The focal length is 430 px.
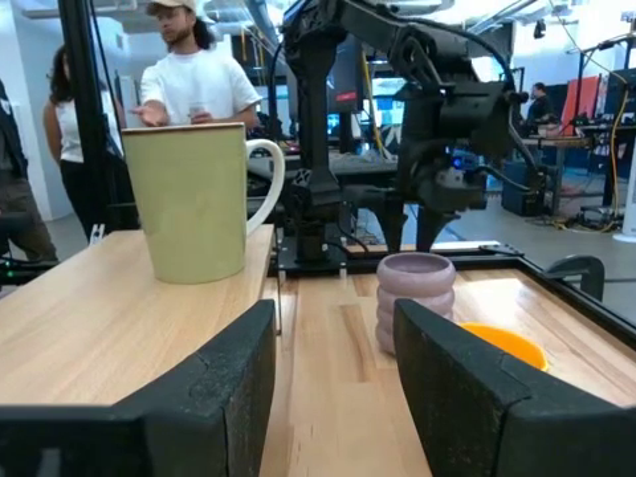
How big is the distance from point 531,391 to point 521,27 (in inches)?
274.11

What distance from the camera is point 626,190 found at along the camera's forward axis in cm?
467.0

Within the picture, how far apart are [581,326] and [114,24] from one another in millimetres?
5768

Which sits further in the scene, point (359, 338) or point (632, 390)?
point (359, 338)

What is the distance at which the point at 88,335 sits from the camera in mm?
246

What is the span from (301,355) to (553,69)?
251.68 inches

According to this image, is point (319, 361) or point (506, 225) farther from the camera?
point (506, 225)

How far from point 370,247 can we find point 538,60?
6.049 metres

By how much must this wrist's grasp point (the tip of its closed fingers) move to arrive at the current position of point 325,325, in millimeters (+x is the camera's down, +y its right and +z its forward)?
(100, 3, 482)

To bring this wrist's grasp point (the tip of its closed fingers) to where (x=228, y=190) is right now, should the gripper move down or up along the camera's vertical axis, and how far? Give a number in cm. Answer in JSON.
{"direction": "up", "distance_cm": 5.4}

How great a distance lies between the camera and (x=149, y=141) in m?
0.276

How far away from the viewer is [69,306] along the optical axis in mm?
287

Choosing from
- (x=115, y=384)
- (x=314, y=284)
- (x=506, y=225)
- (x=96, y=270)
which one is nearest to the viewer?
(x=115, y=384)

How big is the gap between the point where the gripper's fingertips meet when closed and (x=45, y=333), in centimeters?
22.5

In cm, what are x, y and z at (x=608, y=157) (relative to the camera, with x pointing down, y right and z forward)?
(-81.6, 291.0, 441.1)

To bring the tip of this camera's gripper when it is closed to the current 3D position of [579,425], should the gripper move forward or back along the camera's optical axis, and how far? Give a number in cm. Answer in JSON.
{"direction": "back", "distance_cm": 6.4}

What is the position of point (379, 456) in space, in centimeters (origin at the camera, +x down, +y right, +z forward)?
(18.2, 5.1, 35.7)

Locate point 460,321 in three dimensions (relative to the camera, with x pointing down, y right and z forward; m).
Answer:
(0.113, 0.193, 0.593)

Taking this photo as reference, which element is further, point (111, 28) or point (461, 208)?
point (111, 28)

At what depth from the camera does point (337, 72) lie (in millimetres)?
1193

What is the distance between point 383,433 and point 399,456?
28 millimetres

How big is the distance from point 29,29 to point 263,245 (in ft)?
18.155

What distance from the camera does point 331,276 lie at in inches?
30.58

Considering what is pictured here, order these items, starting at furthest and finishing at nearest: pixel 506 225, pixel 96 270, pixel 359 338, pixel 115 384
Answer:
pixel 506 225 > pixel 359 338 > pixel 96 270 > pixel 115 384

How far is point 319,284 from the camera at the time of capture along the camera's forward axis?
735 millimetres

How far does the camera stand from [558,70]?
5616 millimetres

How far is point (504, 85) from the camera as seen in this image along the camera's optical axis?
17.75 inches
